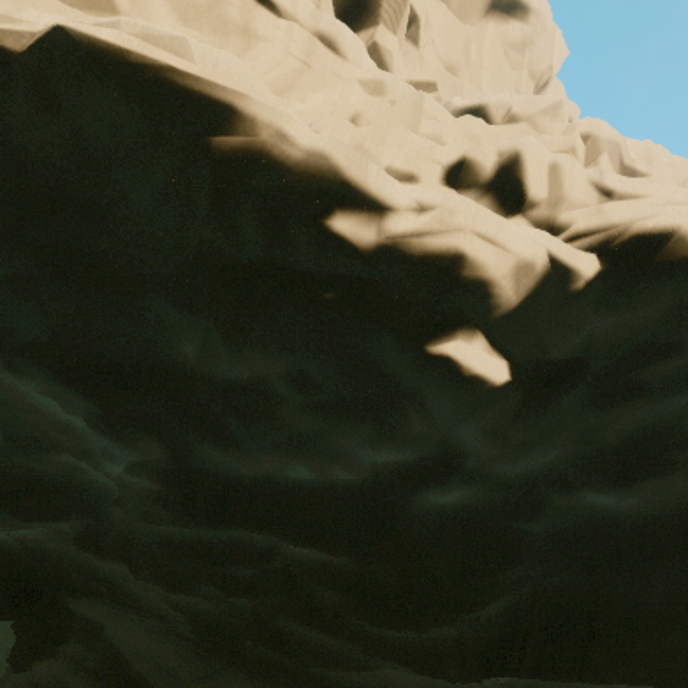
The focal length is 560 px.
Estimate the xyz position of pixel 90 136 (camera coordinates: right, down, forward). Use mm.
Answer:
(-2558, -2043, 5862)

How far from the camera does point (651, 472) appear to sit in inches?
366

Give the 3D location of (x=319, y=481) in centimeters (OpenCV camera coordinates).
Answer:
(-43, 237, 934)

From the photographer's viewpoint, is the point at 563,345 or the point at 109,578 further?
the point at 109,578

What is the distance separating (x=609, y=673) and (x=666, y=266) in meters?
9.68

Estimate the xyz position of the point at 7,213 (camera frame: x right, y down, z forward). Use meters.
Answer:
(-3.67, -1.38, 6.22)

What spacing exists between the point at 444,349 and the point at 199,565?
6.62 meters

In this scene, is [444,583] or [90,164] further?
[444,583]

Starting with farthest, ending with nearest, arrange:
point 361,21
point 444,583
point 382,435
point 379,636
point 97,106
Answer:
point 361,21
point 379,636
point 444,583
point 382,435
point 97,106

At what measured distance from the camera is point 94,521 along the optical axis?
11.9m

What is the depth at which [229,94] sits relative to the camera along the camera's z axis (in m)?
5.73

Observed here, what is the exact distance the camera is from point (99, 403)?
767 cm

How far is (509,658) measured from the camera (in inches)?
439

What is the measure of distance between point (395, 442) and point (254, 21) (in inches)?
286

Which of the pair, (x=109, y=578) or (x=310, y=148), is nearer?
(x=310, y=148)

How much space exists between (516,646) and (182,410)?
28.1ft

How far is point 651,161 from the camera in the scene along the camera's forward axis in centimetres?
1489

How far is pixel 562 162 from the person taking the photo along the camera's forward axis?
28.2ft

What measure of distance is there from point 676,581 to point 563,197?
26.0 feet

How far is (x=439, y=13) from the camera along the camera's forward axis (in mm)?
23271

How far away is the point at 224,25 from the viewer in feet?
31.8

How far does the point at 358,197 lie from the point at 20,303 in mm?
4365

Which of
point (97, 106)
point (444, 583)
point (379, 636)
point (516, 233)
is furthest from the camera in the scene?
point (379, 636)
